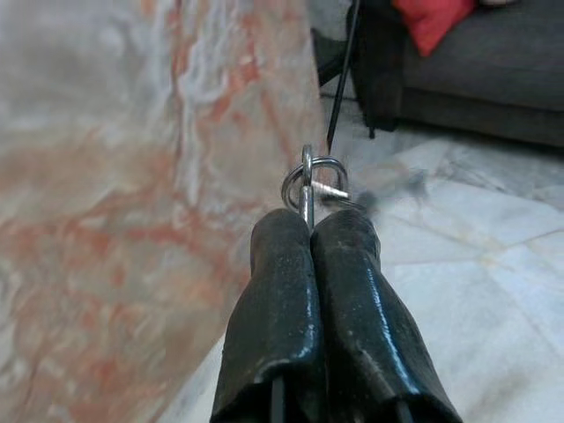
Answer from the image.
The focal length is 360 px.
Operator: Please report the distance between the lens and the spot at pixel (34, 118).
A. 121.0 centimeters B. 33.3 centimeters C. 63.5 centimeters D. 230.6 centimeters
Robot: B. 33.3 centimeters
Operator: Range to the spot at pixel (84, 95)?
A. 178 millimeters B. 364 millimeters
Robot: B. 364 millimeters
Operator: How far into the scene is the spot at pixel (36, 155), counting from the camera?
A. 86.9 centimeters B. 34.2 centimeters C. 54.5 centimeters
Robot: B. 34.2 centimeters
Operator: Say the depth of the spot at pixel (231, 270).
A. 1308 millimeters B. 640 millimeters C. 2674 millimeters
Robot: B. 640 millimeters
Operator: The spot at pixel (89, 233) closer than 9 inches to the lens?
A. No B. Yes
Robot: A. No
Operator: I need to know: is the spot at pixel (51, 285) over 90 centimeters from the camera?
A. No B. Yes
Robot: A. No
